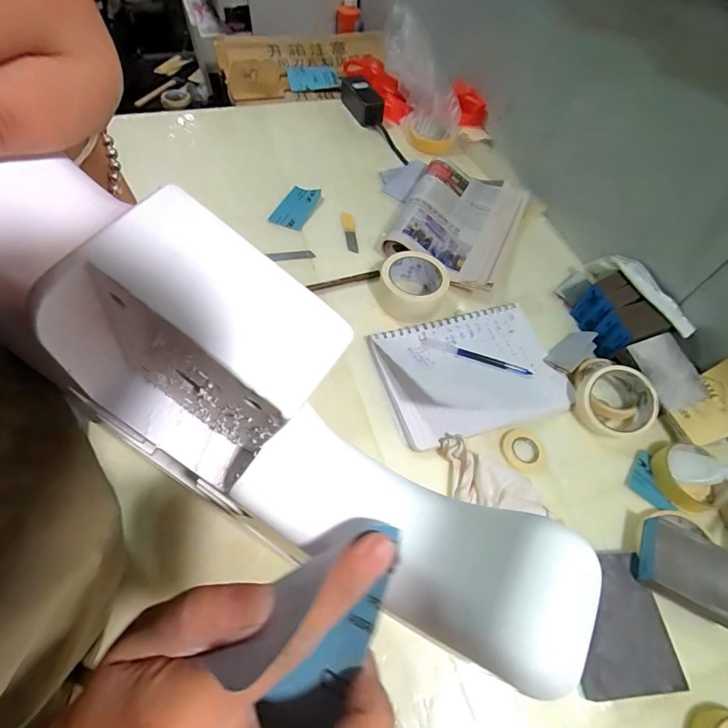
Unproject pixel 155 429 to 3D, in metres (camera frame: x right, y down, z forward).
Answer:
(-0.076, 0.024, 0.145)

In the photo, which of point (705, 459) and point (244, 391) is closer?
point (244, 391)

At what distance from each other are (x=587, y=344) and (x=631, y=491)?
0.672 ft

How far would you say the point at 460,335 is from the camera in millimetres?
574

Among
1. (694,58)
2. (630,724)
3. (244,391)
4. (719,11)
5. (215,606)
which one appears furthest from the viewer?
(694,58)

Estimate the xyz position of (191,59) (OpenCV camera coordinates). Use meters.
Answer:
(-0.694, -1.221, 1.604)

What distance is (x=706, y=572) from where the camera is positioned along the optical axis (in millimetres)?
401

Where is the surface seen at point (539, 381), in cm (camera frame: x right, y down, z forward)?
(23.8, 2.3, 54.2)

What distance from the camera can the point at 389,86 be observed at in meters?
0.889

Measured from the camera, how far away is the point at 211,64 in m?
1.391

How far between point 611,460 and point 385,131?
762 millimetres

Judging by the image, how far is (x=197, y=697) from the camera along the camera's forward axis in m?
0.116

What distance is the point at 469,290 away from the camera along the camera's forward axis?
62.6 cm

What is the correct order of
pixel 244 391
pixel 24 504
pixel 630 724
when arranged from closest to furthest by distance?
pixel 244 391, pixel 24 504, pixel 630 724

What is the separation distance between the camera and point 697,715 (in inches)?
14.53

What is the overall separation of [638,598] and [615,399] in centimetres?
24.3

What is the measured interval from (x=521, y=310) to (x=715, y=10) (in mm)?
402

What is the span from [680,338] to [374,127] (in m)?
0.706

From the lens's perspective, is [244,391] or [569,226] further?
[569,226]

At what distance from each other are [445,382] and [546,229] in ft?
1.399

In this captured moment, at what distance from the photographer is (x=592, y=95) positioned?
2.535 feet

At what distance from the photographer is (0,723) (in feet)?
0.699

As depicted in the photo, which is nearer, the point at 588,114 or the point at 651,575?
the point at 651,575
